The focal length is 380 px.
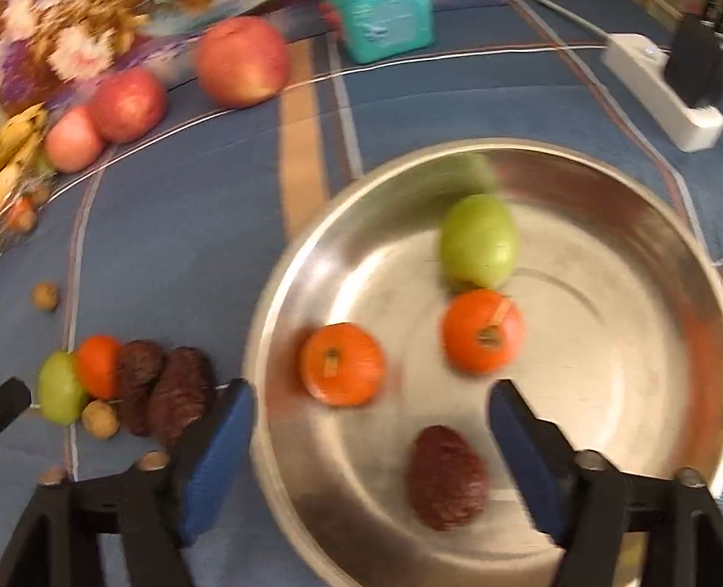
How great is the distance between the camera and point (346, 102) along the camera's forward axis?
0.242 meters

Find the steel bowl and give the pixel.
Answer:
(698, 257)

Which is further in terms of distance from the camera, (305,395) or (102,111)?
(102,111)

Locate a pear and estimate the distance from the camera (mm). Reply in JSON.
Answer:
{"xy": [477, 240], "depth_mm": 157}

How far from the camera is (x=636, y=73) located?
0.198 meters

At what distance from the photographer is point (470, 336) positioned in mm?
145

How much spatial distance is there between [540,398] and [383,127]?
18.1 centimetres

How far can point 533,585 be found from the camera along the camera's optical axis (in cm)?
11.4

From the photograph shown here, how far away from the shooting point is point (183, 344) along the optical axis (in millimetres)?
200

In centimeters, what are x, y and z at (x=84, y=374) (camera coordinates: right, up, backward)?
(-16.7, -4.9, -18.0)

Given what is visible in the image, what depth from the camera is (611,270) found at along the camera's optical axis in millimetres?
167

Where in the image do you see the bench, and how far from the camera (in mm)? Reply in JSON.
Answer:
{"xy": [186, 208], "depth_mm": 235}

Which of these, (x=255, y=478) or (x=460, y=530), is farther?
(x=255, y=478)

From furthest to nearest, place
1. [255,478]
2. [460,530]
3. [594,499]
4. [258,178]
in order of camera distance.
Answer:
[258,178] → [255,478] → [460,530] → [594,499]

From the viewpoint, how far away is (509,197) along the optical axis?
7.31 inches

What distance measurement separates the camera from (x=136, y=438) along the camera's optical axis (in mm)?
186

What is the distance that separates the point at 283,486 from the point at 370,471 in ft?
0.139

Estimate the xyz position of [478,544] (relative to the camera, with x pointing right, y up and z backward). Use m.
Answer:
(0.052, -0.113, -0.137)

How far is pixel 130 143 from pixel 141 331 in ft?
0.668

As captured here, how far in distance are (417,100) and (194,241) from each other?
0.173m

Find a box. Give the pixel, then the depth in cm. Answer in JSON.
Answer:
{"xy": [383, 13], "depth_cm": 22.4}

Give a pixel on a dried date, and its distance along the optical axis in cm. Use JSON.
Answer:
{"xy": [448, 478], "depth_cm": 13.1}
